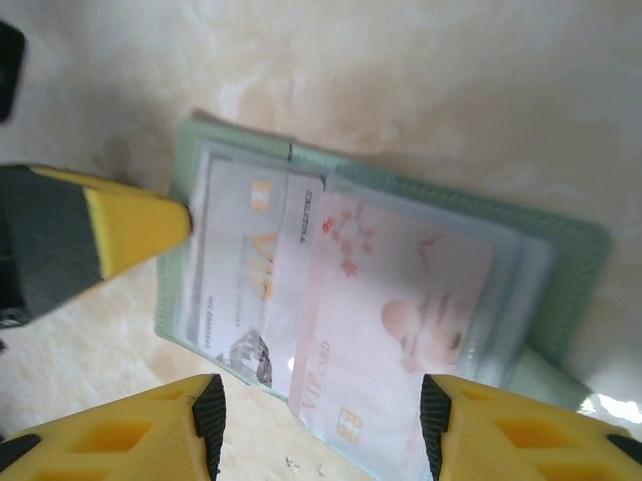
shallower of the spot at (x=165, y=239) and the spot at (x=528, y=319) - the spot at (x=528, y=319)
the spot at (x=588, y=115) depth from viewpoint - 0.10 m
the spot at (x=508, y=109) camera distance - 0.10 m
measured depth of the spot at (x=269, y=298) - 0.15 m
